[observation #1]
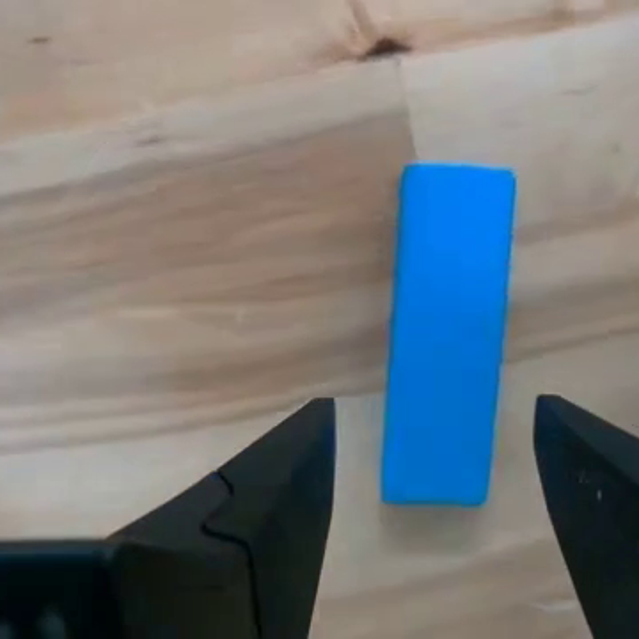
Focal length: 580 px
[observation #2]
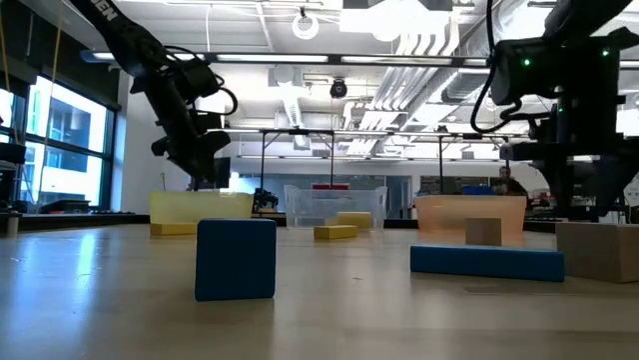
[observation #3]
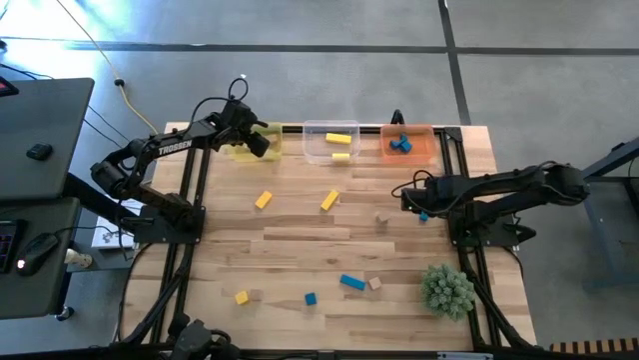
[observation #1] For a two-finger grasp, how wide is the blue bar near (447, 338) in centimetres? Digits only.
2.6

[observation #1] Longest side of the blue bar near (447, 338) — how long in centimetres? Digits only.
7.6

